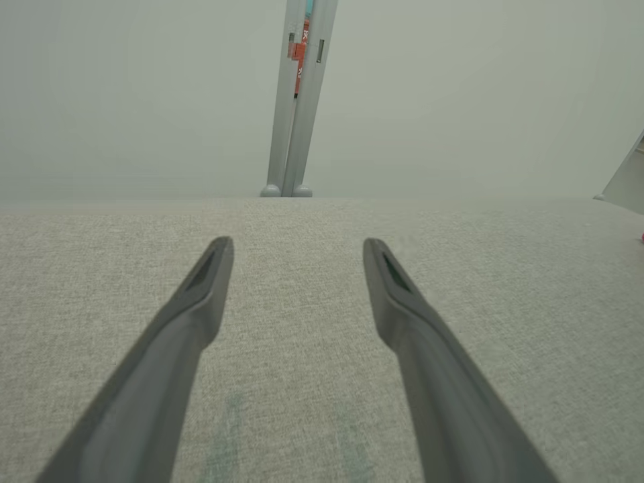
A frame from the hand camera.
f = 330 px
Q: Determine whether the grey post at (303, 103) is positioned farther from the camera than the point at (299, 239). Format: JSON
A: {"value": true}
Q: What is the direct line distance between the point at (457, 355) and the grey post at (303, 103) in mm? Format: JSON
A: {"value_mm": 562}
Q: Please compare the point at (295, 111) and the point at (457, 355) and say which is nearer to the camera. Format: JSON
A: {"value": "point at (457, 355)"}
